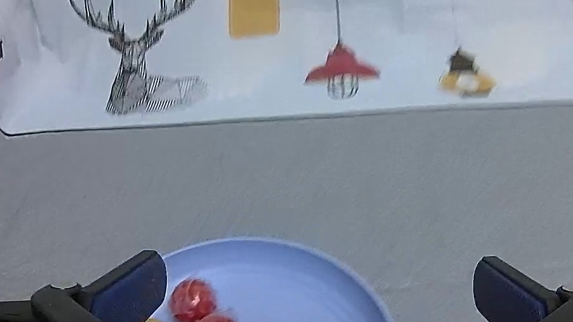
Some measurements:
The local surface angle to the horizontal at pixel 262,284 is 12°.
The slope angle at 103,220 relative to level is 0°.
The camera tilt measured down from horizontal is 40°.
